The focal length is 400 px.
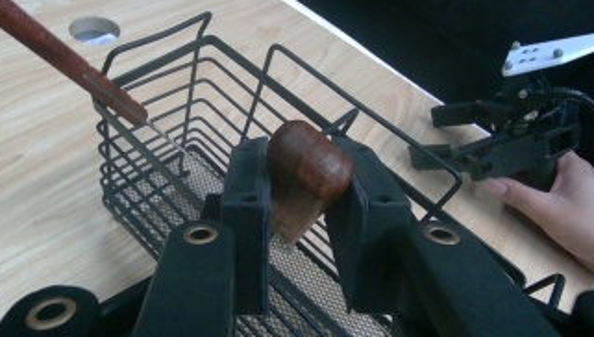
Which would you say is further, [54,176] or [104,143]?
[54,176]

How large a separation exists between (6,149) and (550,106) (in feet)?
1.395

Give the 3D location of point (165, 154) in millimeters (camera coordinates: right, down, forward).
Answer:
(-104, -11, 310)

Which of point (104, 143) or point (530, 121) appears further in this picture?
point (530, 121)

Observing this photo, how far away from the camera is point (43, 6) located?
389 mm

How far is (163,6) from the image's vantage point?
0.451m

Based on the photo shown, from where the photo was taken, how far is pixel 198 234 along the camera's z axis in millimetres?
72

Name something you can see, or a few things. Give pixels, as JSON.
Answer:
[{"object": "wire basket", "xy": [174, 123]}]

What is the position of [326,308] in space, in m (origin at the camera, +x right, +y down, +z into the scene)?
(0.019, 0.095, 0.278)

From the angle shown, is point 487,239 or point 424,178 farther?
point 424,178

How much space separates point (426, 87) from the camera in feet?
4.327

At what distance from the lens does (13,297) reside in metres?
0.224

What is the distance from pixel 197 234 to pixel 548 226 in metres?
0.378

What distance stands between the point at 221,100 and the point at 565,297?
13.52 inches

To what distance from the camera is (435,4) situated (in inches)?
46.59

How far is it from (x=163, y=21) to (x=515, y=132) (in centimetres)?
36.6

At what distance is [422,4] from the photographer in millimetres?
1204

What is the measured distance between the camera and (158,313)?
53mm
